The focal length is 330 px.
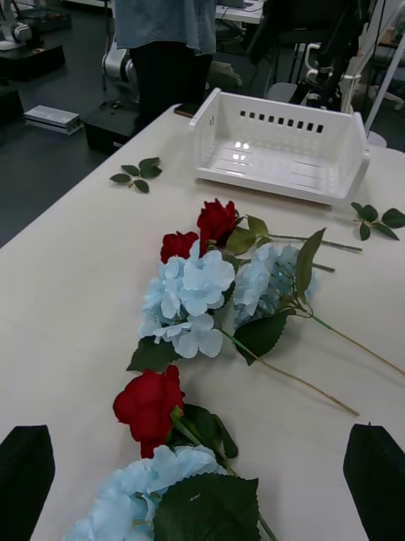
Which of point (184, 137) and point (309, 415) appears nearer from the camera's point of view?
point (309, 415)

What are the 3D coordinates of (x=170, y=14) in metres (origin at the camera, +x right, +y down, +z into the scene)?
(-0.098, -0.844, 1.078)

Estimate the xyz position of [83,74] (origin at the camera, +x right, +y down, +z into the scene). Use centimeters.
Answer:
(-122.9, -204.9, 342.6)

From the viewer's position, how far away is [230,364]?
1.459 feet

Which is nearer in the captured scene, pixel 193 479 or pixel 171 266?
pixel 193 479

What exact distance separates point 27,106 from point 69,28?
2.915m

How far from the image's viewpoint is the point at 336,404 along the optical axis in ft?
1.364

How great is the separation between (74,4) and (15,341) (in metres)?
6.969

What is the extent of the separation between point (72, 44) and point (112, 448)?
5142 mm

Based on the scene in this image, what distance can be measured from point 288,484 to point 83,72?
4.138 metres

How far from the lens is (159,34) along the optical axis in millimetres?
1093

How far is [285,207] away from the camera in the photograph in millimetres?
707

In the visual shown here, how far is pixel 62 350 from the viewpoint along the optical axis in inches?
17.45

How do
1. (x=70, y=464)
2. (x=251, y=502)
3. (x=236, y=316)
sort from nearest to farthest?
(x=251, y=502) < (x=70, y=464) < (x=236, y=316)

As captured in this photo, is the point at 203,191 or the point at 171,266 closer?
the point at 171,266

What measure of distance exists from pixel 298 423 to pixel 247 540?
6.21 inches

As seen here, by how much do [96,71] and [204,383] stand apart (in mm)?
4029

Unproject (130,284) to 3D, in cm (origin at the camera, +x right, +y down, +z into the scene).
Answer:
(-11.2, 2.2, 53.0)

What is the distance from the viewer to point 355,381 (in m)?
0.439

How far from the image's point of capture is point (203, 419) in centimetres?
36.6

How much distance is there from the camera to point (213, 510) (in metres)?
0.276

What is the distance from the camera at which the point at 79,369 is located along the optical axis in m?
0.426

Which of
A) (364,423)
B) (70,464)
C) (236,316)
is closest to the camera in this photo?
(70,464)
